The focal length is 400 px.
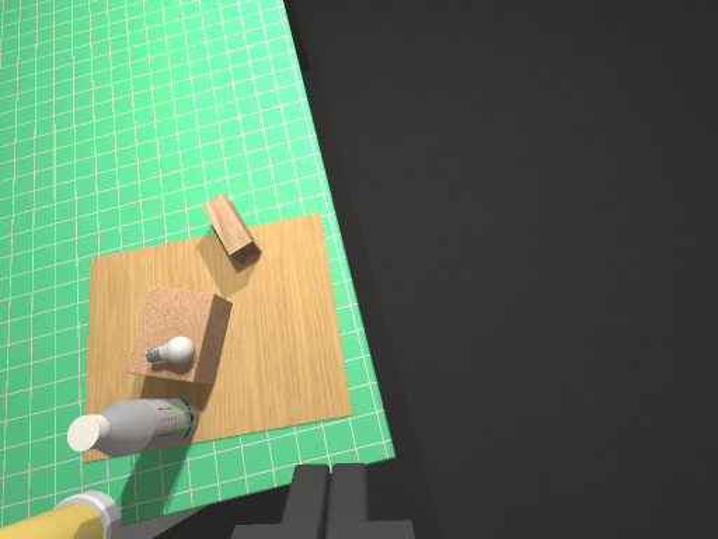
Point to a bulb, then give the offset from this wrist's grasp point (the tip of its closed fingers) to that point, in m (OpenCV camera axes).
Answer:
(173, 351), offset (-0.197, 0.021, 0.308)

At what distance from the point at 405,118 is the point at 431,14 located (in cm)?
52.6

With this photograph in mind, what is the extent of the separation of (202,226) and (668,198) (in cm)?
150.9

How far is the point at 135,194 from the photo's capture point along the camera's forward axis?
2.024 ft

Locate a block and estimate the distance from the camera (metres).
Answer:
[232, 229], 0.534 metres

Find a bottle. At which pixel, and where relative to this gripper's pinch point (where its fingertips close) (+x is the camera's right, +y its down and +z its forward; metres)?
(135, 427), offset (-0.210, 0.084, 0.256)

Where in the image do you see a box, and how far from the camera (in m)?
[187,322], 0.484 m

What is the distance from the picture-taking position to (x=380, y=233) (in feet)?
4.661

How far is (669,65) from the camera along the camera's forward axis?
151.1cm

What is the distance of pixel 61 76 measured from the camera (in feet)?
2.307

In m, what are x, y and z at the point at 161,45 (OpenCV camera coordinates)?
(-0.347, -0.394, 0.702)

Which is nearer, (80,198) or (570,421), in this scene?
(80,198)

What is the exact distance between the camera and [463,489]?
1.163 meters

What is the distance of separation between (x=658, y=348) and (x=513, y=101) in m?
0.991

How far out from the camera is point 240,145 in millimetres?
625

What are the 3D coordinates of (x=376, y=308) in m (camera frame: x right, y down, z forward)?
(0.059, 0.130, 1.344)

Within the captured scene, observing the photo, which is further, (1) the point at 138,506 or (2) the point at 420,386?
(2) the point at 420,386

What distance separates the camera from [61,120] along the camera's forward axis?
67.4cm

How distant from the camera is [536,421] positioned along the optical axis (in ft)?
3.927

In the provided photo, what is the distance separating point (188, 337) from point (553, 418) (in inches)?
44.30

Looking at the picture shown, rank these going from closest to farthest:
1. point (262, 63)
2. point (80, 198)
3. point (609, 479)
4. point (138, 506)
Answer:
1. point (138, 506)
2. point (80, 198)
3. point (262, 63)
4. point (609, 479)
